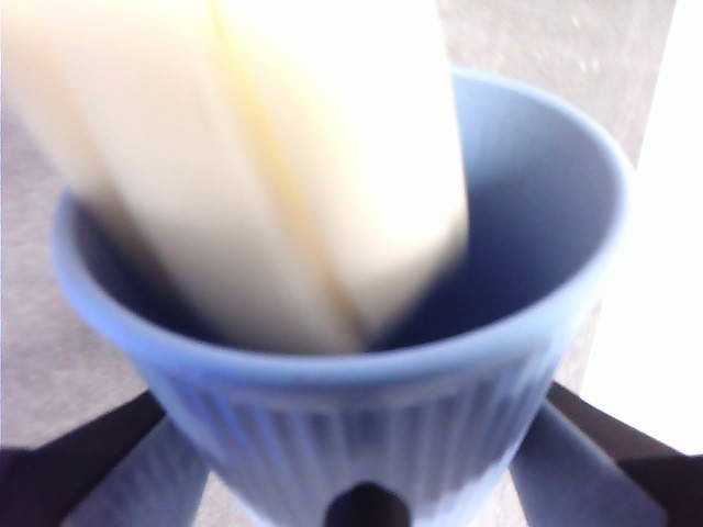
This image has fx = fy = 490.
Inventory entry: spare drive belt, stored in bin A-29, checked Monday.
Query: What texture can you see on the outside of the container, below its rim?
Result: Vertical ridges
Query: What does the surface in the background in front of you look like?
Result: It is a greyish, slightly mottled surface with a bright white area along the right side.
Query: What is the range offset of pixel (535, 425) behind pixel (236, 432) in cm?
Result: About 4.6 centimeters
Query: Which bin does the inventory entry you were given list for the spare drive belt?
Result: Bin A-29
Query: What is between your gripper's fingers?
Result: A blue cup
